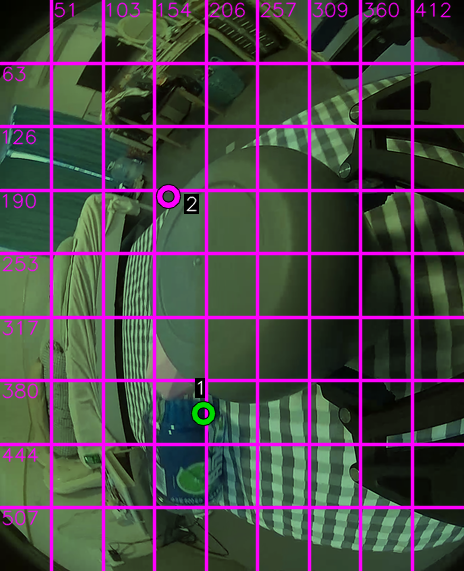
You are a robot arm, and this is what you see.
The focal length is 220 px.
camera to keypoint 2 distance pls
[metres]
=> 1.521 metres
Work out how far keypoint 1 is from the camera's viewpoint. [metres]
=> 0.158 metres
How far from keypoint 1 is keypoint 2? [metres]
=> 1.697 metres
